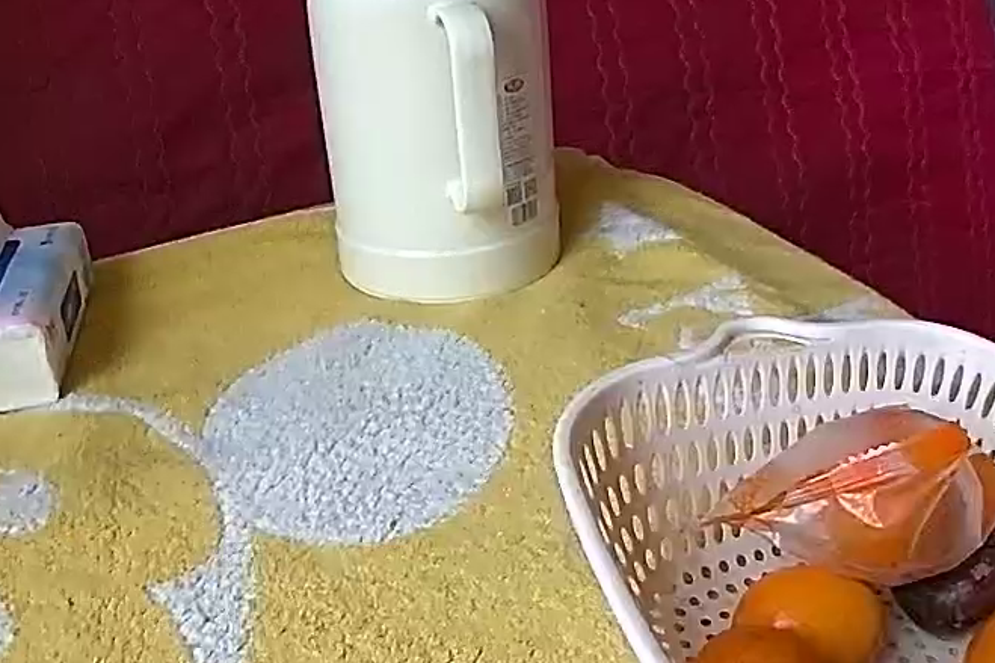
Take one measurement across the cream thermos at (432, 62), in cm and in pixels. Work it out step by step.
Actual size: about 11.9 cm
Opposite edges: (314, 74), (549, 51)
Size in pixels = sqrt((549 - 314)^2 + (74 - 51)^2) = 236 px
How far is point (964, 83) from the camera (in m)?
1.039
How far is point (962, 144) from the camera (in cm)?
106.2
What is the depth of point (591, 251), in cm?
51.7
